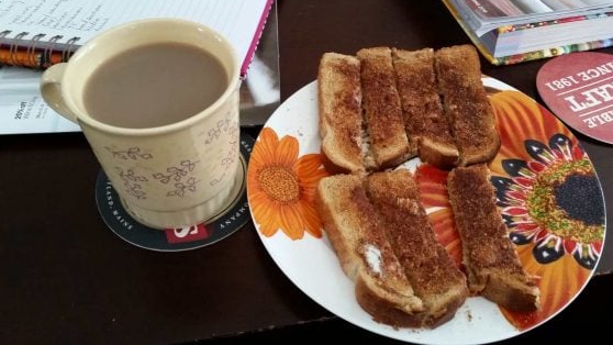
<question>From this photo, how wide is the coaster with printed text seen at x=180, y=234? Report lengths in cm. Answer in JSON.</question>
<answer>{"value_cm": 8.9}</answer>
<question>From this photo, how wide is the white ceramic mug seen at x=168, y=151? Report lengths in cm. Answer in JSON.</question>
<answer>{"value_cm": 9.2}</answer>
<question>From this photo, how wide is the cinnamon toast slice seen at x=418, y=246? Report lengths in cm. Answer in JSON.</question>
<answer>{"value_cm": 2.6}</answer>
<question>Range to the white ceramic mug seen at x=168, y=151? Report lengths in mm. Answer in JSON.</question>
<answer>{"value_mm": 429}</answer>
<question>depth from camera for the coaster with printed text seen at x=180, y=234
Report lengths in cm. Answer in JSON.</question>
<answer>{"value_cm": 49.1}</answer>
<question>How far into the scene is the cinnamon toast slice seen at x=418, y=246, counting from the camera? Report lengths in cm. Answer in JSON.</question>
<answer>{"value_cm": 48.2}</answer>
